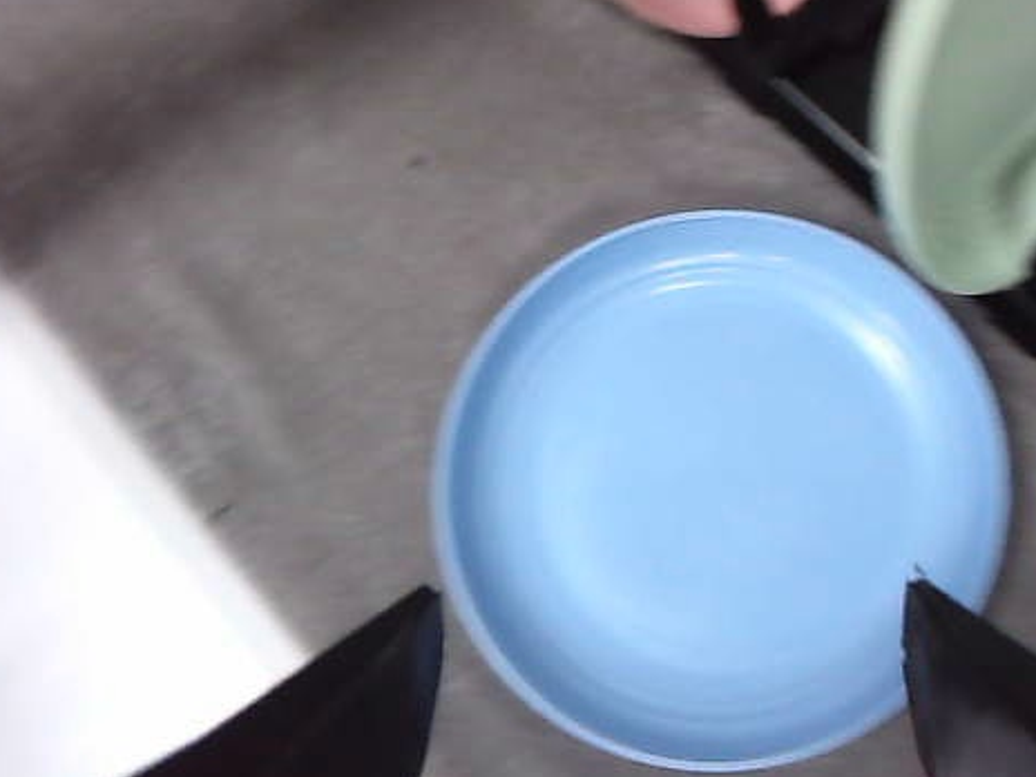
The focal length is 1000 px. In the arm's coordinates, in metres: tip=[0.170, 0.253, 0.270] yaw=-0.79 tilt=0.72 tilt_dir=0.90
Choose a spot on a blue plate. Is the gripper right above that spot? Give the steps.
Blue plate: pixel (717, 434)
Spot straight below the gripper: (735, 695)
Offset right in the picture ≈ -0.005 m
Offset up in the picture ≈ 0.094 m
Picture right, in the arm's axes = (cos(yaw), sin(yaw)) = (cos(-0.79), sin(-0.79)) = (0.704, -0.710)
Picture up, in the arm's axes = (-sin(yaw), cos(yaw)) = (0.710, 0.704)
Move = offset right · picture right + offset up · picture up = -0.005 · (0.704, -0.710) + 0.094 · (0.710, 0.704) = (0.063, 0.070) m
Goal = tip + move = (0.170, 0.253) + (0.063, 0.070) = (0.233, 0.323) m
Distance to move = √(0.063² + 0.070²) = 0.094 m
Lined up (within 0.02 m)? 0.094 ≥ 0.02, so no
